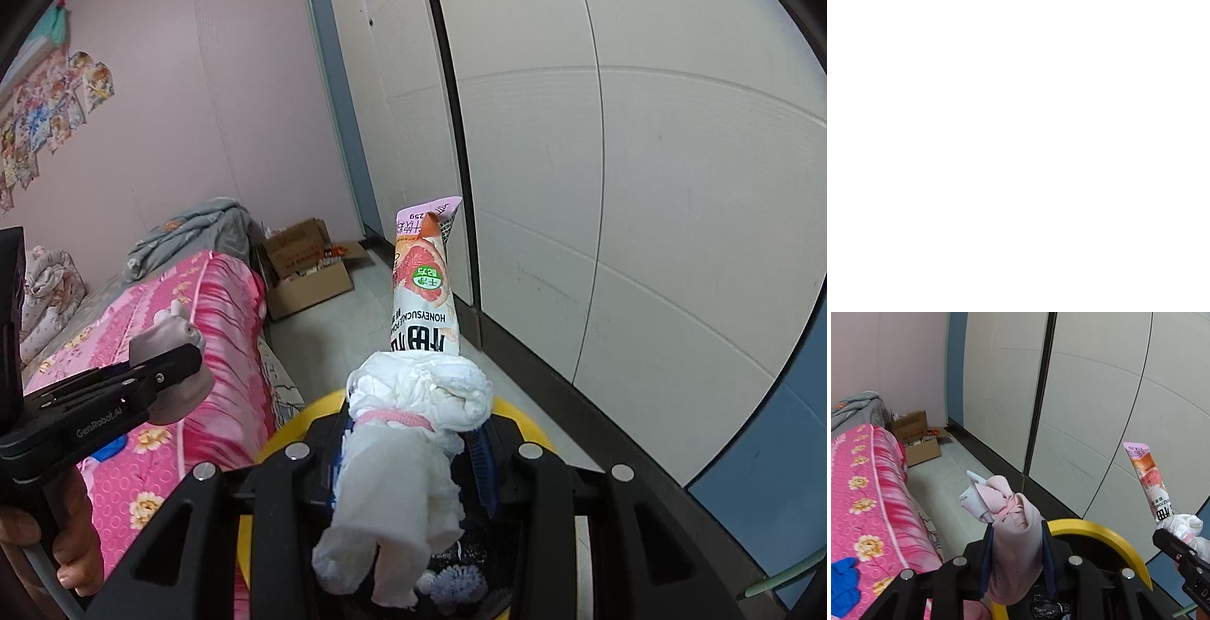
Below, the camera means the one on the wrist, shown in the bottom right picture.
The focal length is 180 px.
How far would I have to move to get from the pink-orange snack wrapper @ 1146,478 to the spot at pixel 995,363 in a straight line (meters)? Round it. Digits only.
0.93
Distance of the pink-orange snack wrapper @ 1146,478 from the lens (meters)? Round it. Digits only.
0.16
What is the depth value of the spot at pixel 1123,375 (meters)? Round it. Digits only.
0.43
